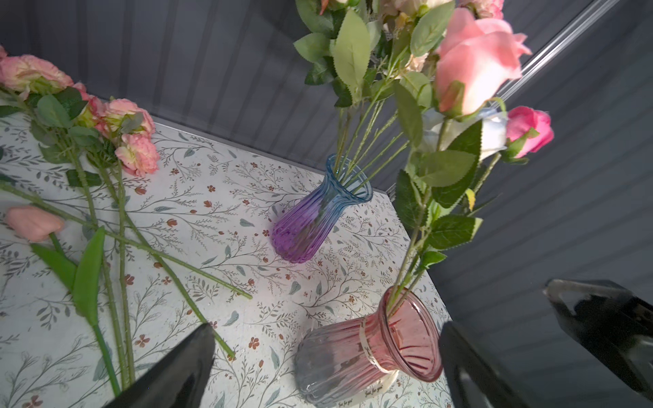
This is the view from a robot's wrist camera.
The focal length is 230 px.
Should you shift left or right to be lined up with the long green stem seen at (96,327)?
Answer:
Left.
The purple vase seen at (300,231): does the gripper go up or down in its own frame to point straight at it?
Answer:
Down.
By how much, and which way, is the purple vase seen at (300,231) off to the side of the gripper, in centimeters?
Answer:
Left 4.6 centimeters.
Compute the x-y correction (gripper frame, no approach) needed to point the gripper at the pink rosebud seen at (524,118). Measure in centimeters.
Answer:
Right 23.2 centimeters, up 5.3 centimeters.
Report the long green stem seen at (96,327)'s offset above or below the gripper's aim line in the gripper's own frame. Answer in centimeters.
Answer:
Down 15.3 centimeters.
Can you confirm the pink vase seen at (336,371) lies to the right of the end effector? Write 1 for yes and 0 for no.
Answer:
1
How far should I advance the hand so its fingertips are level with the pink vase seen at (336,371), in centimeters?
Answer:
Approximately 12.1 centimeters.
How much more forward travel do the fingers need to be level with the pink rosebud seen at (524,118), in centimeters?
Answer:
Approximately 21.4 centimeters.
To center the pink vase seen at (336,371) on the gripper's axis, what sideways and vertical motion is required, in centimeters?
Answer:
Right 1.6 centimeters, down 24.1 centimeters.
